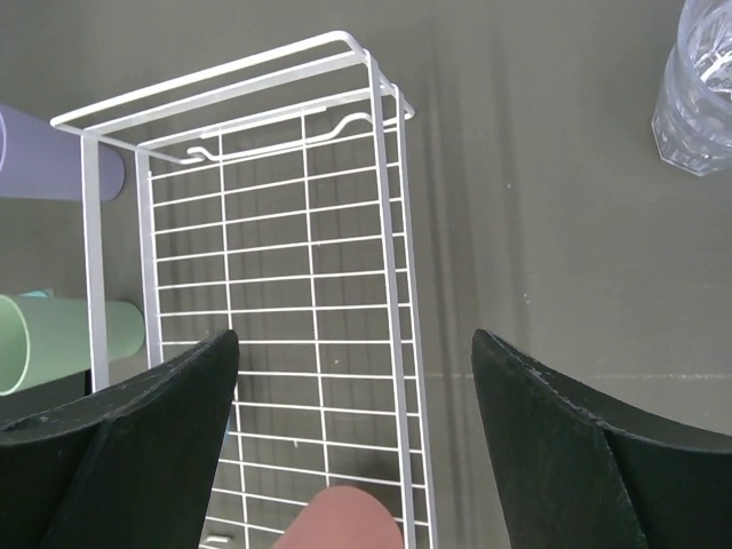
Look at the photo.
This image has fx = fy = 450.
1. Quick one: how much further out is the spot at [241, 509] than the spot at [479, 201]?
0.089 meters
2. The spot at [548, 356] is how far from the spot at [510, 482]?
0.238 meters
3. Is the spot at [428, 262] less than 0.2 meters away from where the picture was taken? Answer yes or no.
no
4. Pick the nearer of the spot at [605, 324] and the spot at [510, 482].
the spot at [510, 482]
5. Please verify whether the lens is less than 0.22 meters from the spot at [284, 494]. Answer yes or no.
no
